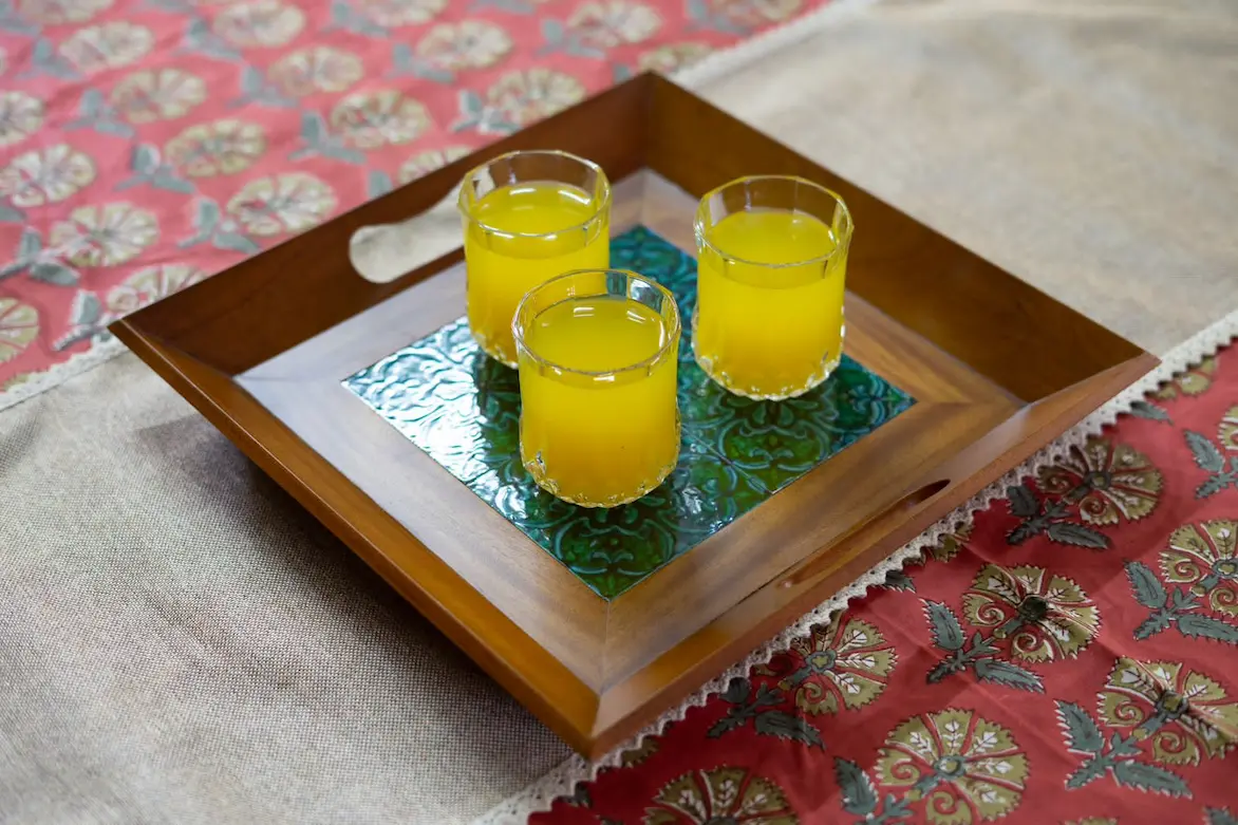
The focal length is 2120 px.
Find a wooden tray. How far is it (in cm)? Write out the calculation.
Location: (744, 565)
Edge pixels: (165, 379), (1152, 364)
Size in the image = √((1152 − 165)² + (379 − 364)²) = 987 px
Physical size ≈ 38.8 cm
Depth = focal length × physical size ÷ size in the image = 2120 × 38.8 ÷ 987 = 83.3 cm
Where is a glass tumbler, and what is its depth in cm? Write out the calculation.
Location: (599, 387)
Edge pixels: (597, 270), (599, 506)
Size in the image = √((599 − 597)² + (506 − 270)²) = 236 px
Physical size ≈ 8.8 cm
Depth = focal length × physical size ÷ size in the image = 2120 × 8.8 ÷ 236 = 79.1 cm
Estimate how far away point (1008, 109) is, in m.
1.089
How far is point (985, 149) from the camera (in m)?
1.058
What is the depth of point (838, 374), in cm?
86.4
